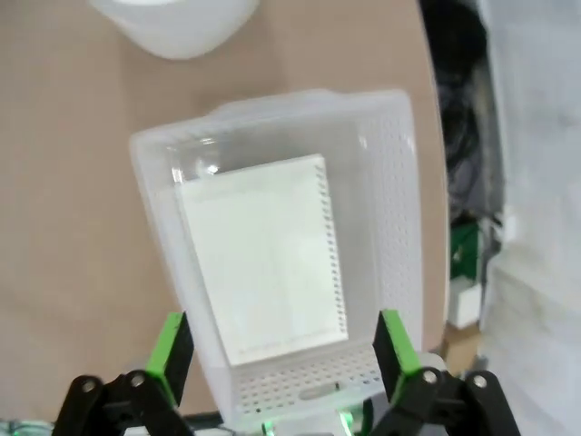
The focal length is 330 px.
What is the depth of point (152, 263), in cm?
30.5
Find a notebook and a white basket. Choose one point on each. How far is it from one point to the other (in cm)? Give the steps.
Notebook: at (260, 226), depth: about 31.8 cm
White basket: at (361, 132), depth: about 31.2 cm
Difference across the image: about 13.5 cm
Depth difference = 31.8 - 31.2 = 0.6 cm
Straight-line distance = sqrt(difference across the image^2 + depth difference^2) = sqrt(13.5^2 + 0.6^2) = 13.5 cm
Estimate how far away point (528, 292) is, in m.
1.105
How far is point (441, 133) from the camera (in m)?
0.332
